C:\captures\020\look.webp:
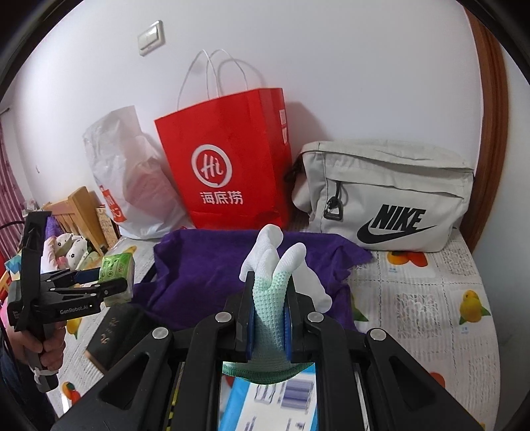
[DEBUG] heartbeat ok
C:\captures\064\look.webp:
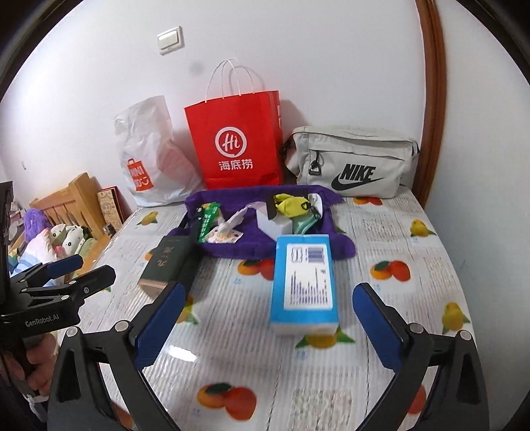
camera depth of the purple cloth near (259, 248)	37.1cm.
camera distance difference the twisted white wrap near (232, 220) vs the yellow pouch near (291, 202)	6.2cm.
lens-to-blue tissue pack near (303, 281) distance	27.4cm.
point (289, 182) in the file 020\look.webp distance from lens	39.2cm.
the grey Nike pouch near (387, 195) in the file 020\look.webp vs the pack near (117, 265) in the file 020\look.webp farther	The grey Nike pouch.
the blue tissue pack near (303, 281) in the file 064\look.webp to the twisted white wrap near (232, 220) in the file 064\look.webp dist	23.0cm.
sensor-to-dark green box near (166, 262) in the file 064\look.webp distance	32.0cm.
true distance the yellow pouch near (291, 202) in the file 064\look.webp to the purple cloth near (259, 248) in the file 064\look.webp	10.3cm.
